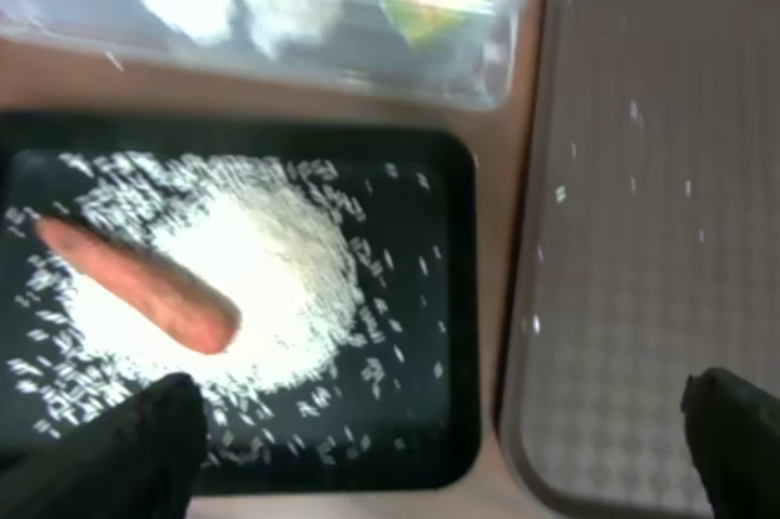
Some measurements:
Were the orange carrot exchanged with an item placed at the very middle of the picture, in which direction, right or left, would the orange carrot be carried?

right

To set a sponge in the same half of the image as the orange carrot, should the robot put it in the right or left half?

left

